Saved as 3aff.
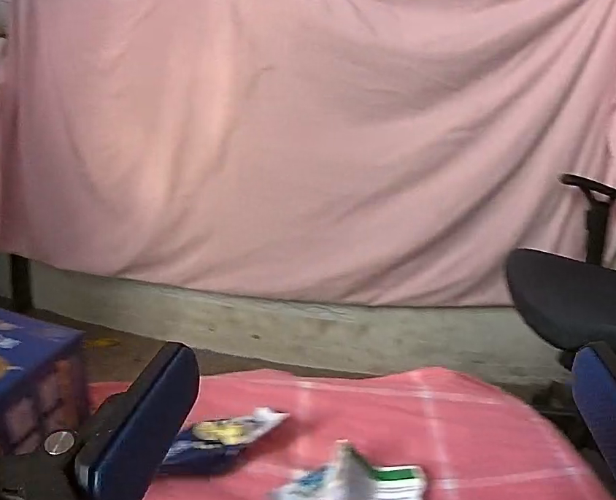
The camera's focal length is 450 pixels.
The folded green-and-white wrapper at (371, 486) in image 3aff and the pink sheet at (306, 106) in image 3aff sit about 0.971 metres from each other.
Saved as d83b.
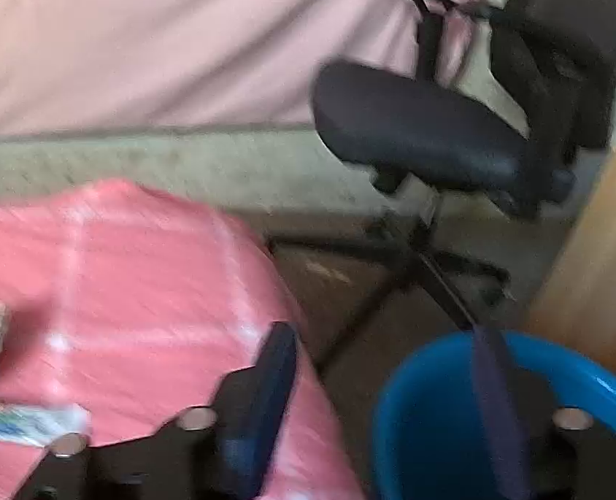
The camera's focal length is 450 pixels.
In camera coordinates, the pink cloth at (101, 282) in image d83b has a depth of 0.244 metres.
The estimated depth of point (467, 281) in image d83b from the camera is 1.168 metres.
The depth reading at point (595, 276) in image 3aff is 0.862 metres.
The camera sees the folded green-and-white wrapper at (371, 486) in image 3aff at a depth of 0.268 metres.
